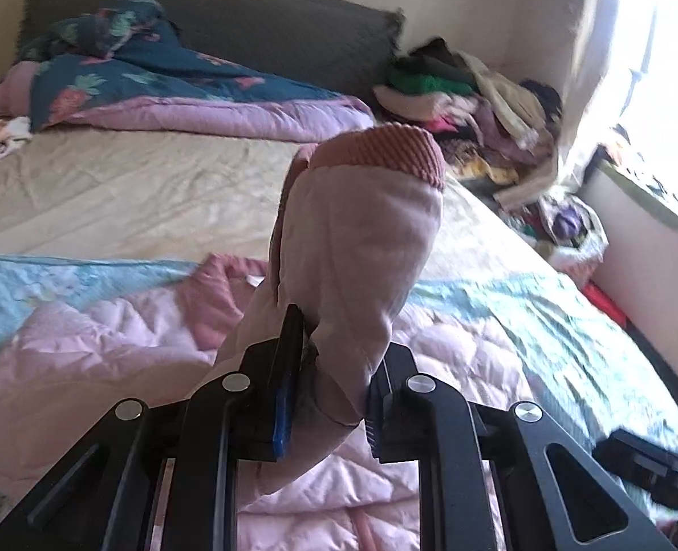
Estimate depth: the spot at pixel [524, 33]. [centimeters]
180.1
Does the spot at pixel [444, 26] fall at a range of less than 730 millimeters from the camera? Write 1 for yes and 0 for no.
0
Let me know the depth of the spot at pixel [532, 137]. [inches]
55.9
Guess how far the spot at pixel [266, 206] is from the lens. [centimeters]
67.0
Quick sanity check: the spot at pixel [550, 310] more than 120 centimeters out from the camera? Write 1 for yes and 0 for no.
0
